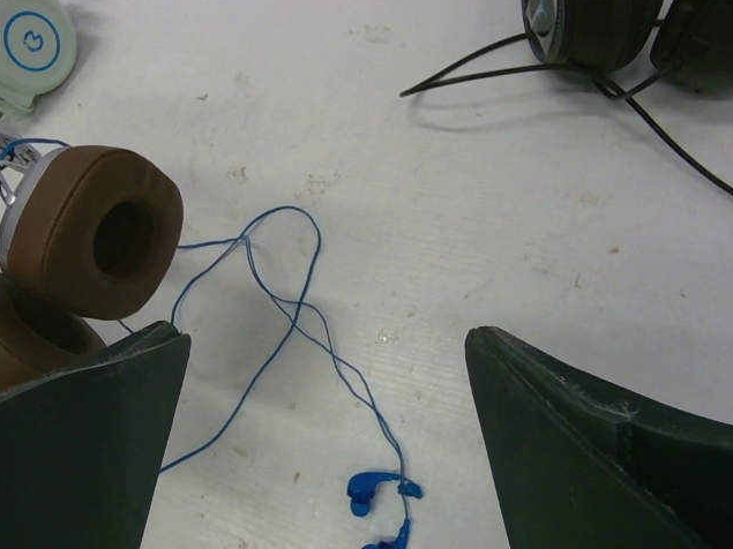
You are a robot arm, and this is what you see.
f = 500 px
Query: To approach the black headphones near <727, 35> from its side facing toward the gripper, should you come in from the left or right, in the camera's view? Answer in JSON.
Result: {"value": "left"}
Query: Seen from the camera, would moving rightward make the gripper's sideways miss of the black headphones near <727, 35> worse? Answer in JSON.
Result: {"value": "no"}
